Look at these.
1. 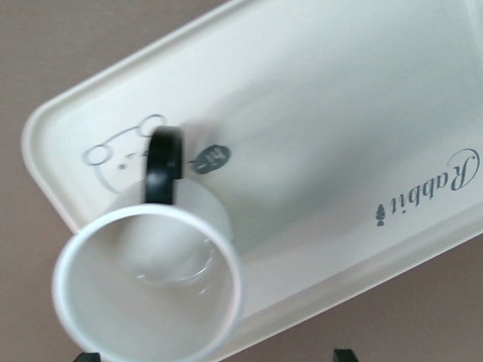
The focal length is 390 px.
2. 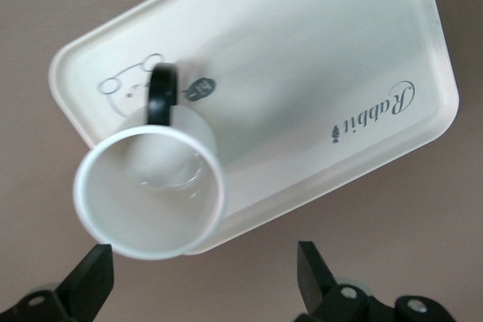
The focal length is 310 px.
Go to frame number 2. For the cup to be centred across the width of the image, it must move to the right.
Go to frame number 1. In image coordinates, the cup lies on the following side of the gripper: left.
